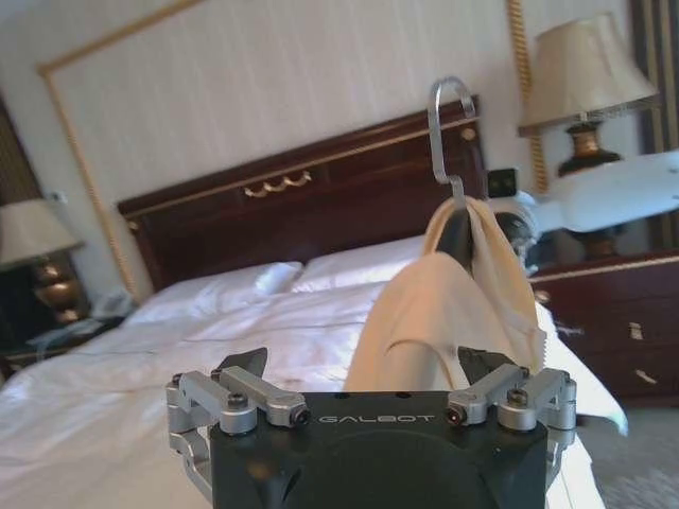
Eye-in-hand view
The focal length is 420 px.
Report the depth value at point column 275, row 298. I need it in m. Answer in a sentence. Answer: It's roughly 1.54 m from the lens.
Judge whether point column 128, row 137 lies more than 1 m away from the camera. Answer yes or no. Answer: yes
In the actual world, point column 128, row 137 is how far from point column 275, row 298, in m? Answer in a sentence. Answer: I get 1.42 m.
